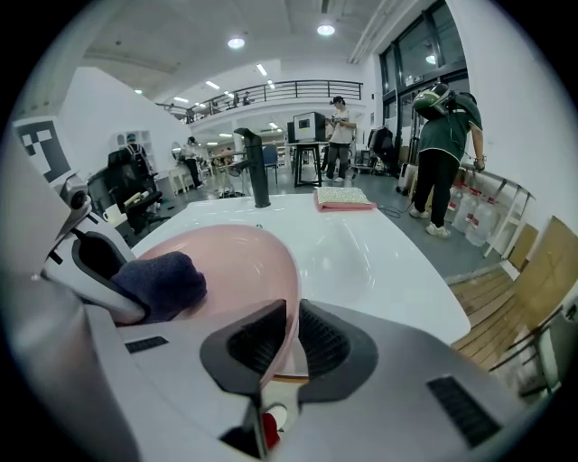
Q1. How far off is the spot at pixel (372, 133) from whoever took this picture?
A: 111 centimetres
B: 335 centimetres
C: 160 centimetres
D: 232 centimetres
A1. B

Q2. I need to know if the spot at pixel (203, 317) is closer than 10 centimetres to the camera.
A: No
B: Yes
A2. A

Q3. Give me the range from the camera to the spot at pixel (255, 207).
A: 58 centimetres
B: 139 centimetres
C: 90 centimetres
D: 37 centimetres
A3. D

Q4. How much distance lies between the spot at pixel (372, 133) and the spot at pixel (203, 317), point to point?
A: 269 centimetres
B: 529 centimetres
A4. B

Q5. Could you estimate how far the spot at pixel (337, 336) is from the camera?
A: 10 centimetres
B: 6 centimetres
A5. B

